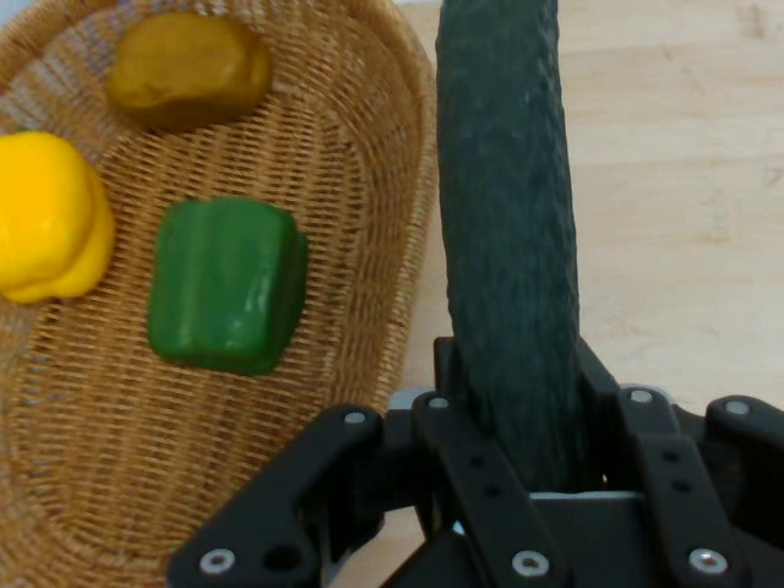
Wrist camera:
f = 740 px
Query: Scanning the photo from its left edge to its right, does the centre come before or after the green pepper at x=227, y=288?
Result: after
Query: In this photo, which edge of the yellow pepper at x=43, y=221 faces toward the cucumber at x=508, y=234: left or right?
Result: right
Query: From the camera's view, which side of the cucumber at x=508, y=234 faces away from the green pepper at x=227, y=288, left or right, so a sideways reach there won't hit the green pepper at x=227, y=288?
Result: right
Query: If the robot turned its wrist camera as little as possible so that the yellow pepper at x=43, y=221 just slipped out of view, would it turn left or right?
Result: right
